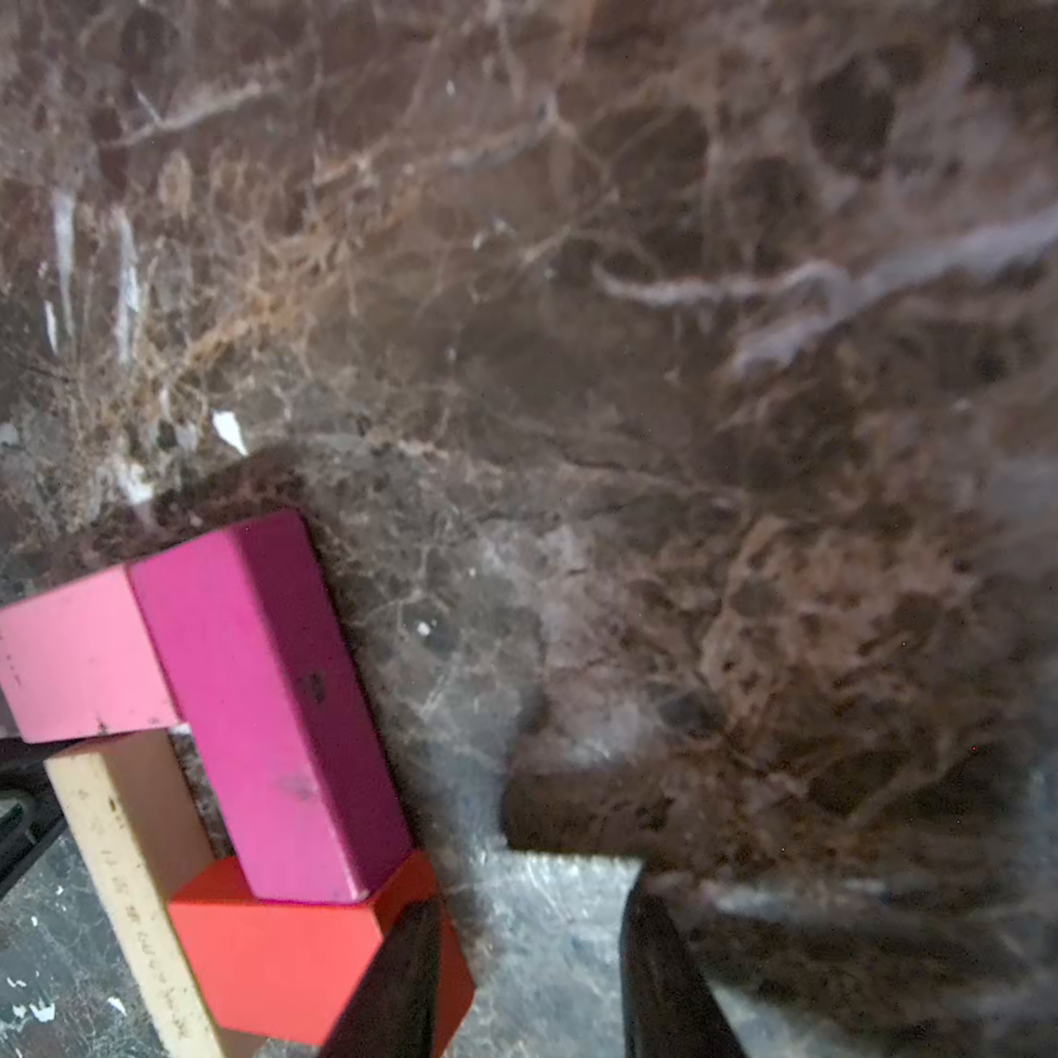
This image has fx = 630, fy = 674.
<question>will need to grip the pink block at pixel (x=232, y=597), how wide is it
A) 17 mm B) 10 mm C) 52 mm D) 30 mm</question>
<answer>D</answer>
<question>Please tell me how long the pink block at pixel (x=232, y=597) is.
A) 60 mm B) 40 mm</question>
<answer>A</answer>
